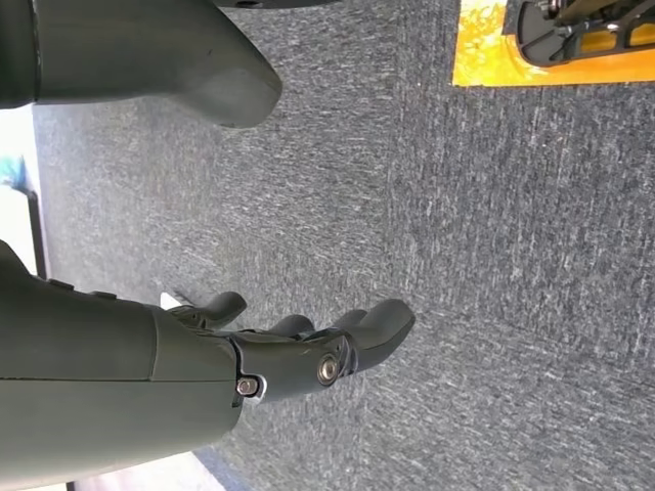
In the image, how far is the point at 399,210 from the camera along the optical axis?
61.6 centimetres

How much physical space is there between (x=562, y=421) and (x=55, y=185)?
83.19 inches

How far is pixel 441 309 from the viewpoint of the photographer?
1.951 ft

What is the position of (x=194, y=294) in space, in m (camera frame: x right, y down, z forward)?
(-0.334, 0.122, 1.080)

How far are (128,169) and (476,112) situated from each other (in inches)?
42.35

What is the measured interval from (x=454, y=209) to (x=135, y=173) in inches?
39.29

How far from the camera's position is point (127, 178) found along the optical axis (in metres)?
1.284

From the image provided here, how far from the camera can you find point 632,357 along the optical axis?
453 mm

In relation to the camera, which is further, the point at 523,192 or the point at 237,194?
the point at 237,194

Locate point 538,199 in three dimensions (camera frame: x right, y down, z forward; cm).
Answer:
(22.4, -4.8, 49.2)

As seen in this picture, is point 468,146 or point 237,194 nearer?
point 468,146

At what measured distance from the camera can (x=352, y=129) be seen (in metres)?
0.653

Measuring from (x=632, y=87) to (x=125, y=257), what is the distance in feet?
4.477

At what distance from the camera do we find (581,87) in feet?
1.473

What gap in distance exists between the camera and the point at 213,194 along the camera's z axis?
951mm

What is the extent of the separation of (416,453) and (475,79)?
0.514 metres

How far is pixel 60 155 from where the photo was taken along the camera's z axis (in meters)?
1.769

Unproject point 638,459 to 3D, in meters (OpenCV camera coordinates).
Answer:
(0.306, 0.213, 0.462)

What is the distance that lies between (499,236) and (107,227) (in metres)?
1.355

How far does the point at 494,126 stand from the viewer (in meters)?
0.512

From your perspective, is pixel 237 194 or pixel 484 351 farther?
pixel 237 194
